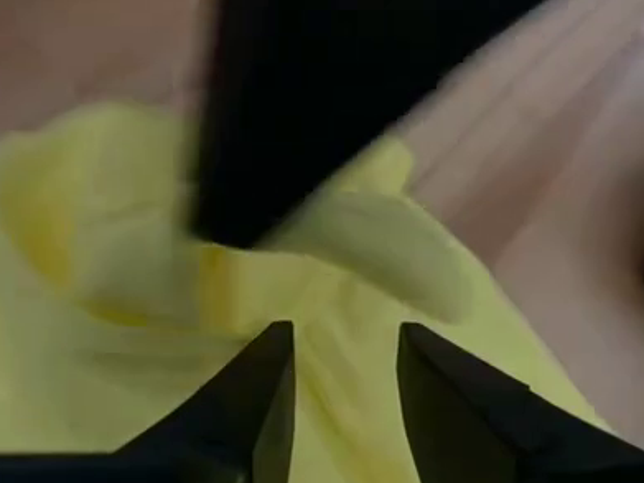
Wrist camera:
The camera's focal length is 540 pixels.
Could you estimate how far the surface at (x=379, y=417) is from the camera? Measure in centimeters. Looks like 20.5cm.
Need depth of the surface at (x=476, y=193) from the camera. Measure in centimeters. It's about 26.2cm away.
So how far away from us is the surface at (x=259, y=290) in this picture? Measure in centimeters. Its depth is about 20.8cm.
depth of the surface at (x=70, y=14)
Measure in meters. 0.235m, roughly.
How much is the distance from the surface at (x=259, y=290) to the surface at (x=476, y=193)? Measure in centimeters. I'd say 12.1cm.
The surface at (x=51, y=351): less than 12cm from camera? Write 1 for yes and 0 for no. 0
